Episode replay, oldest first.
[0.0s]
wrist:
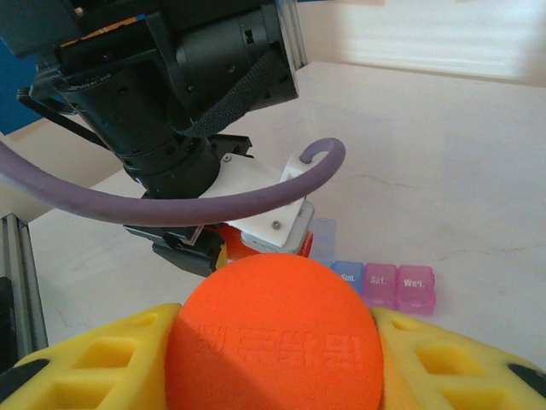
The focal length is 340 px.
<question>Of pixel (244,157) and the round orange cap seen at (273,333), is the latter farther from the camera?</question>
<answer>no</answer>
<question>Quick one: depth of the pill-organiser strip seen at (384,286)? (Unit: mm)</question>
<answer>282</answer>
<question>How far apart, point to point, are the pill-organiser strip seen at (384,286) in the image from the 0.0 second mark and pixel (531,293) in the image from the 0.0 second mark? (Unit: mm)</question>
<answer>116</answer>
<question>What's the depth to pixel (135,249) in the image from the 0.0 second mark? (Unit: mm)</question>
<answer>447</answer>
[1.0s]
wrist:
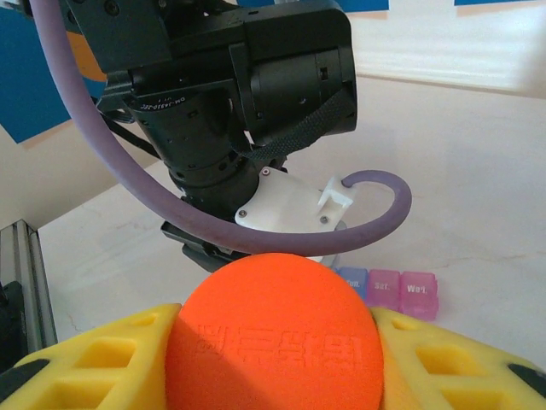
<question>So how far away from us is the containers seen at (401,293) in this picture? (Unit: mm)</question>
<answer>287</answer>
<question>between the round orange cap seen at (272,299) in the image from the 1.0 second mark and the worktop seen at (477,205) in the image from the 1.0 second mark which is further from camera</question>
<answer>worktop</answer>
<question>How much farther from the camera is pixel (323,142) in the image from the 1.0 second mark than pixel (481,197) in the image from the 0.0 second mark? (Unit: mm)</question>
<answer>208</answer>
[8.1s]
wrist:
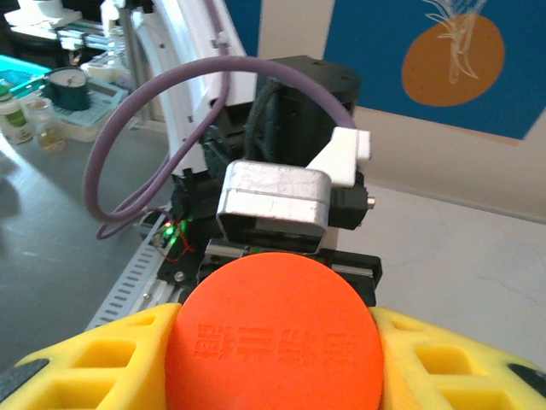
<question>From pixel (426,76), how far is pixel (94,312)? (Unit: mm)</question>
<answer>662</answer>
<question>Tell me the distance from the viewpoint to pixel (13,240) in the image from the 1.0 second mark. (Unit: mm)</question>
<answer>585</answer>
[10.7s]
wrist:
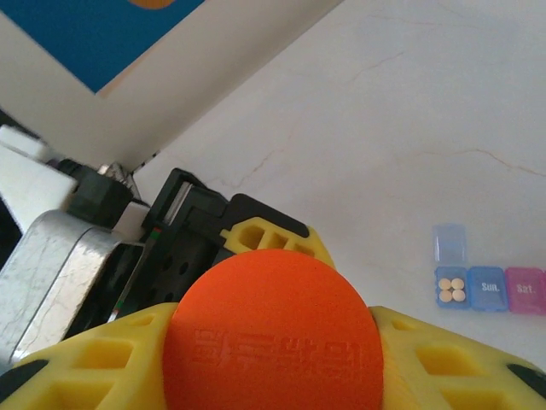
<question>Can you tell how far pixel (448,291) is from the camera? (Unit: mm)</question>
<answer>316</answer>
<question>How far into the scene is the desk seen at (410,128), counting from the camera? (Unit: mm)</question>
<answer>438</answer>
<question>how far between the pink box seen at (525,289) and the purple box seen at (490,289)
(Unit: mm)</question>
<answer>26</answer>
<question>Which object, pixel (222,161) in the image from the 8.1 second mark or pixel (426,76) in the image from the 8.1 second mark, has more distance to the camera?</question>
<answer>pixel (426,76) in the image from the 8.1 second mark</answer>
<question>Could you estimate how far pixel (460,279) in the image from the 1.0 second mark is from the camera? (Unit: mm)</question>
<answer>305</answer>
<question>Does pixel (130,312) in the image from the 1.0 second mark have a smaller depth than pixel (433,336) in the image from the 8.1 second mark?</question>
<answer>no</answer>
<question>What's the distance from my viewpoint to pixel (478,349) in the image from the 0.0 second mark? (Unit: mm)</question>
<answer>68</answer>
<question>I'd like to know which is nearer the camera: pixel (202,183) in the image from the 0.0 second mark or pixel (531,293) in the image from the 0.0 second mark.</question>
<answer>pixel (202,183) in the image from the 0.0 second mark</answer>
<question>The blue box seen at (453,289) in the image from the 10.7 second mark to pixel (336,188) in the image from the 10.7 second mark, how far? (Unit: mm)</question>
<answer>184</answer>
